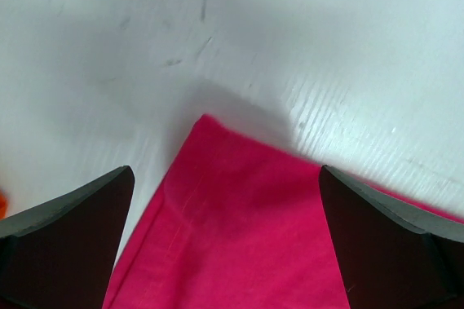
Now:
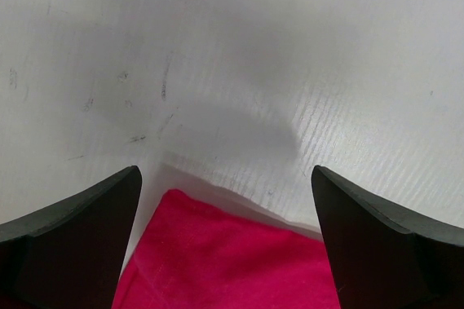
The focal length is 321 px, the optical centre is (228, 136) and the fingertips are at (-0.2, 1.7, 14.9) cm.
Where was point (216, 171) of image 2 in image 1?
[251, 97]
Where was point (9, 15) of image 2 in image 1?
out of view
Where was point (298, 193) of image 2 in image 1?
[327, 128]
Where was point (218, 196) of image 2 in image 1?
[254, 120]
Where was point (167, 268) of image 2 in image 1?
[199, 193]
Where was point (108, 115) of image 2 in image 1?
[144, 35]
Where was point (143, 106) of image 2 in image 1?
[181, 27]
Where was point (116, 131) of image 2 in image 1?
[152, 53]
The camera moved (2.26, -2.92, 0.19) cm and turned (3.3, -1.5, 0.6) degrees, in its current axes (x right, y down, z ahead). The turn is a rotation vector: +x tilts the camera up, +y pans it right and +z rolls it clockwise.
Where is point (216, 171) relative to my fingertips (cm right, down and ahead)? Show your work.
In image 1: (251, 97)
Lens distortion: small
Corrected for the turn = (251, 97) rotated by (-3.3, 1.5, -0.6) degrees = (259, 115)
Disparity in y = 115 - 171 = -56 px
Pixels from centre = 115 - 136 = -21 px
Depth = (focal length * move down - pixels from centre * move ahead) / disparity = (321 * (-2.92) - (-21) * 0.19) / (-56) = (-937.32 - (-3.99)) / (-56) = -933.33 / (-56) = 16.7 cm
Right of the camera = (x - centre x) * depth / focal length = (216 - 228) * 16.7 / 321 = -0.6 cm
Down from the camera = (y - centre y) * depth / focal length = (171 - 136) * 16.7 / 321 = 1.8 cm
Offset = (right, down, depth) - fingertips = (-0.6, 1.8, 16.7) - (-0.2, 1.7, 14.9) = (-0.4, 0.1, 1.8) cm
Is that point where the fingertips would close? maybe
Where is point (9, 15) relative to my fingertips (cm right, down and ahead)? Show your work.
In image 1: out of view, so can't triangulate
Estimated depth: about 14.2 cm
Right of the camera: about -9.9 cm
Down from the camera: about -5.4 cm
Offset = (right, down, depth) - fingertips = (-9.9, -5.4, 14.2) - (-0.2, 1.7, 14.9) = (-9.7, -7.1, -0.7) cm
Is that point where the fingertips would close? no
